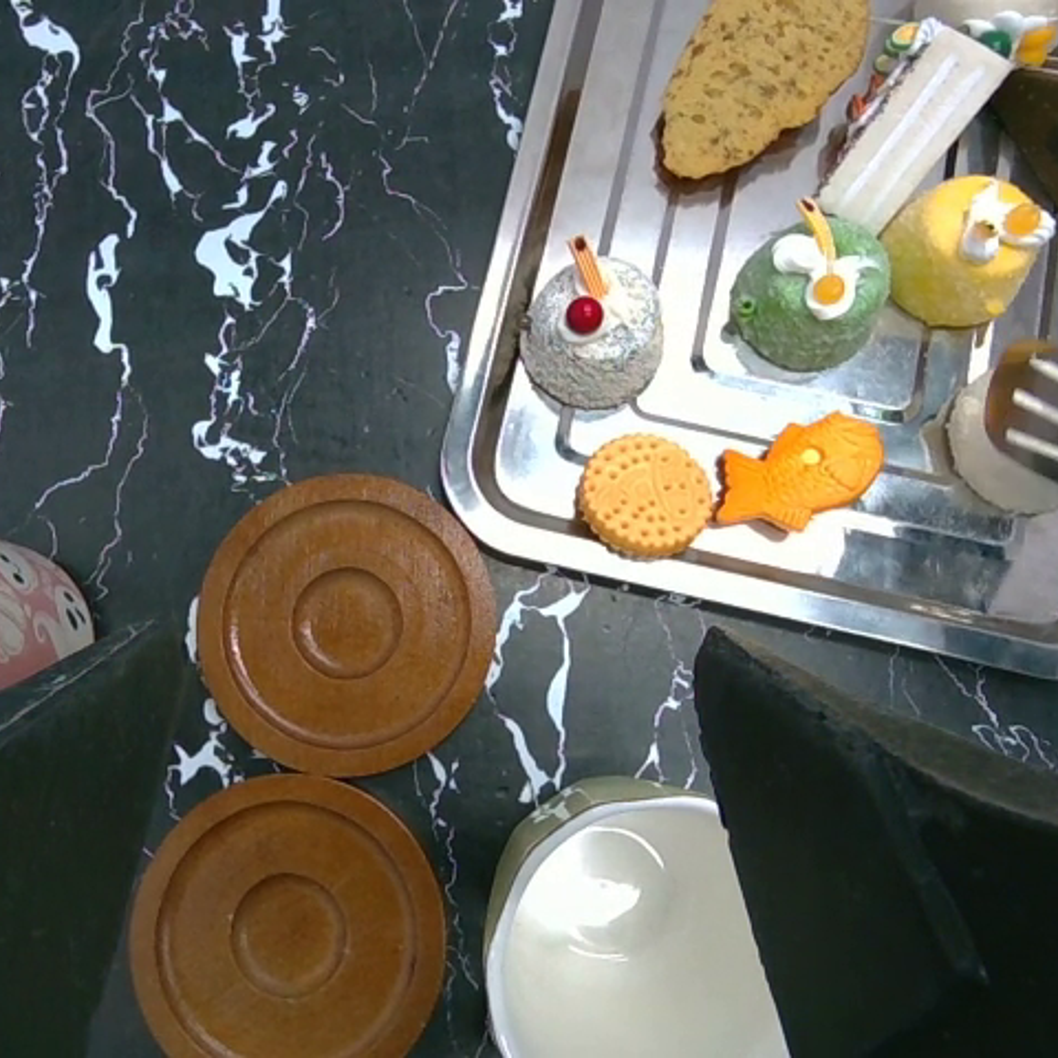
**Quick check: width of the yellow cake at pixel 962,243? Measure in meters. Number only.**
0.051

**How wide must the gripper open to fit around the green cake at pixel 805,303? Measure in meters. Number only.**
0.051

**Camera-to-brown spongy cake at pixel 761,65 range? Measure in meters. Number only.**
0.335

